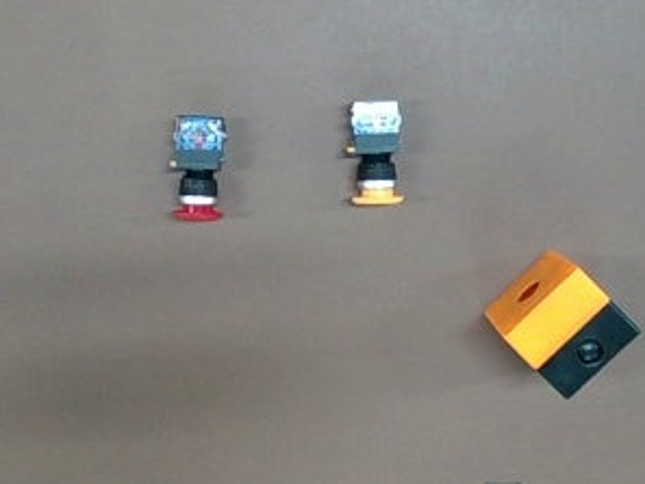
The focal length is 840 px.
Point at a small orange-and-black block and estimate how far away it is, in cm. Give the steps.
Location: (554, 317)
Edges: (520, 279), (603, 368)
Size in pixels = sqrt((603 - 520)**2 + (368 - 279)**2) = 122 px
Actual size ~ 8.6 cm
Depth = focal length * actual size / size in pixels = 840 * 8.6 / 122 = 59.2 cm
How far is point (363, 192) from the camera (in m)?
0.623
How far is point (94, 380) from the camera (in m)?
0.673
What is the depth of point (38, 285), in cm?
66.5
